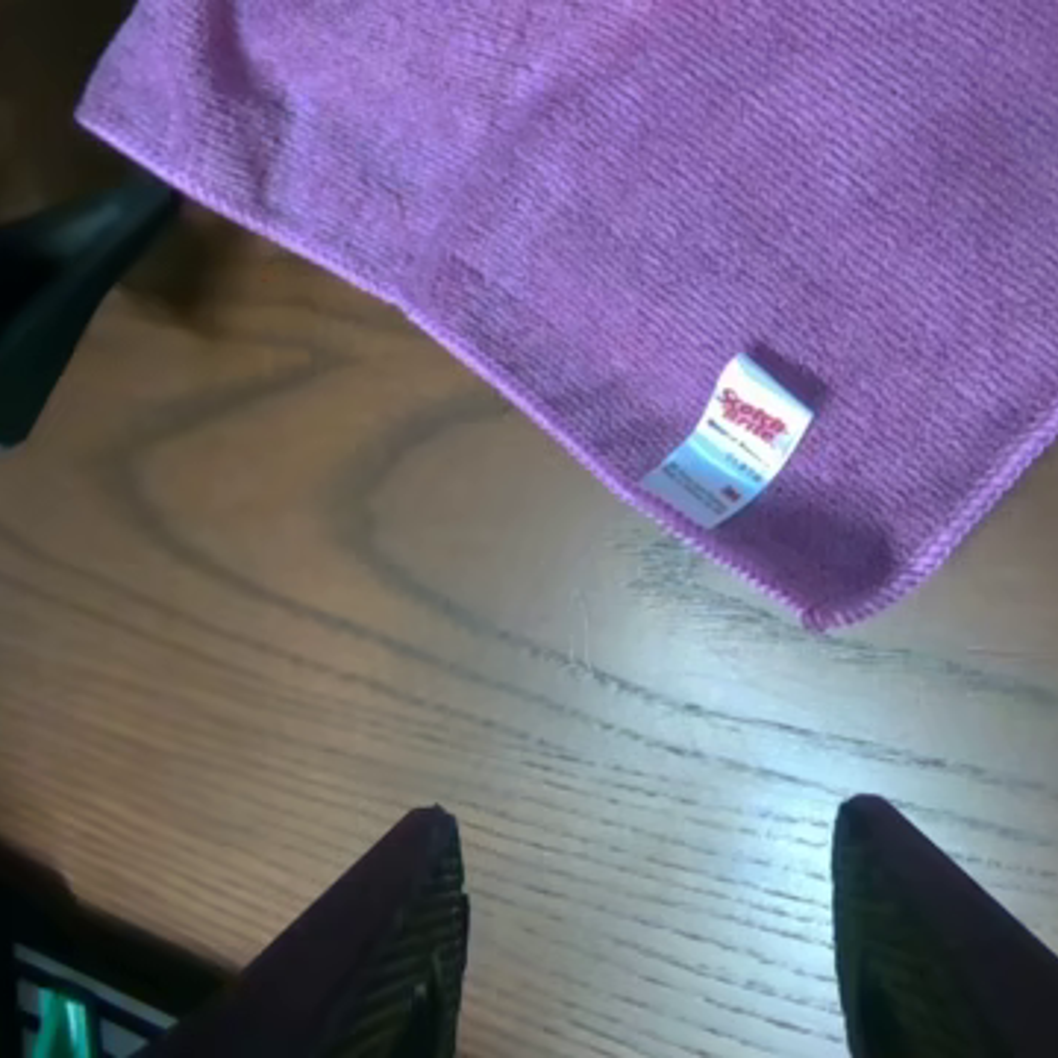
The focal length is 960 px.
Prompt: Is the cloth at pixel (903, 195) on the right-hand or left-hand side of the tag in this picture?
Response: right

Prompt: In this photo, which way must the tag travel vertically to reach the cloth at pixel (903, 195): up or down?
Response: up

Prompt: Looking at this image, is the tag too wide for a gripper whose fingers open to 2 inches? (Y/N)
Response: N

